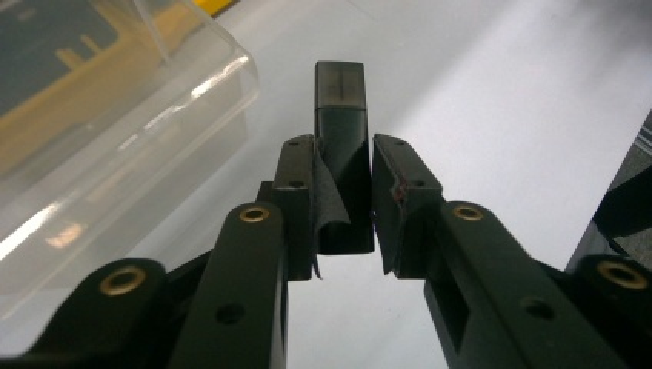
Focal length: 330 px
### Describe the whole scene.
A black two-fingered gripper reaches over a white surface, with a small dark rectangular object between its fingertips. The dark covering on the fingertips looks worn and is peeling. To the left is a clear plastic container, with something yellow and dark visible through it.

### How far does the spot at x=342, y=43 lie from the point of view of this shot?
0.248 metres

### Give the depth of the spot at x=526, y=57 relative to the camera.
0.266 metres

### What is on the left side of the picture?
It is a clear, see-through plastic container.

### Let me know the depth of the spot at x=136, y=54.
0.220 metres

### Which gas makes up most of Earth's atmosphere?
Nitrogen

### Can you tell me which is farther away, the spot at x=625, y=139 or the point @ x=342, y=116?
The spot at x=625, y=139

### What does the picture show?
It shows a black gripper with a small, dark stick-shaped object between its fingers, above a white surface.

